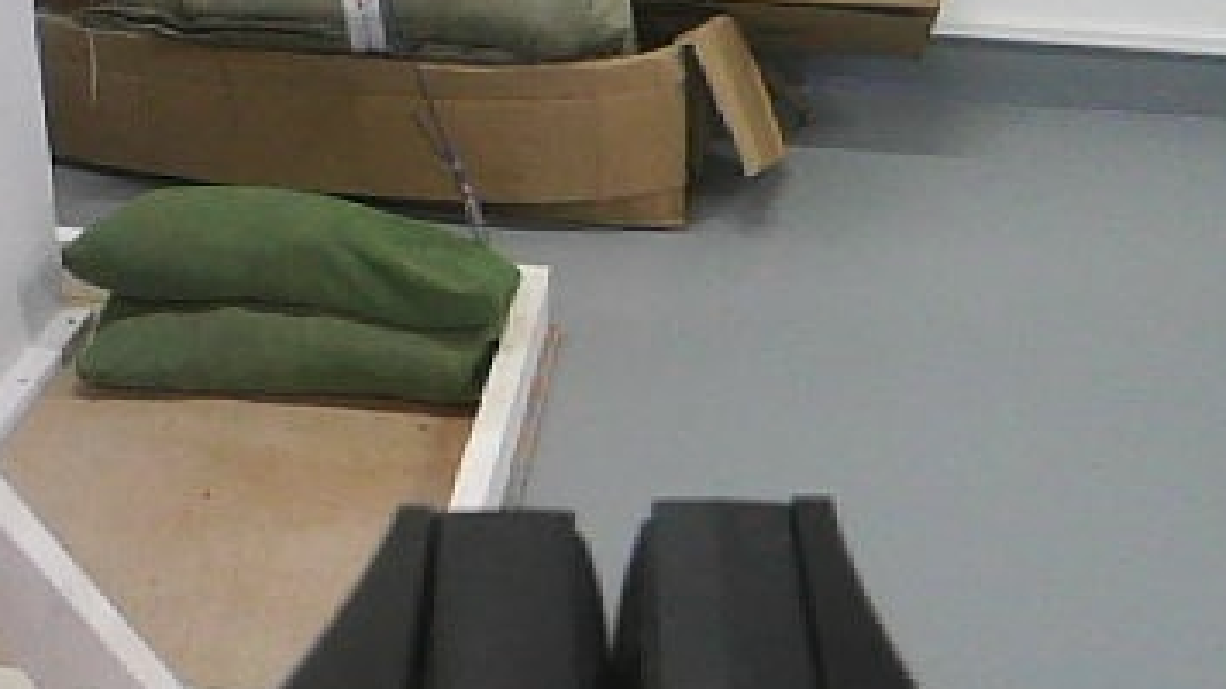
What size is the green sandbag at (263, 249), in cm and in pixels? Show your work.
Physical size ≈ 45.6 cm
Opposite edges: (87, 230), (518, 277)
Size in the image = √((518 − 87)² + (277 − 230)²) = 434 px
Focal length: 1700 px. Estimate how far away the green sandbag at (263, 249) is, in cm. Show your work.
Depth = focal length × physical size ÷ size in the image = 1700 × 45.6 ÷ 434 = 178.6 cm
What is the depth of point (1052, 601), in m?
1.588
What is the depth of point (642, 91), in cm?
216.3
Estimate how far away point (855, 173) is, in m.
2.470
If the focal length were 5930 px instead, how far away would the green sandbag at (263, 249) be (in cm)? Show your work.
Depth = focal length × physical size ÷ size in the image = 5930 × 45.6 ÷ 434 = 623.1 cm
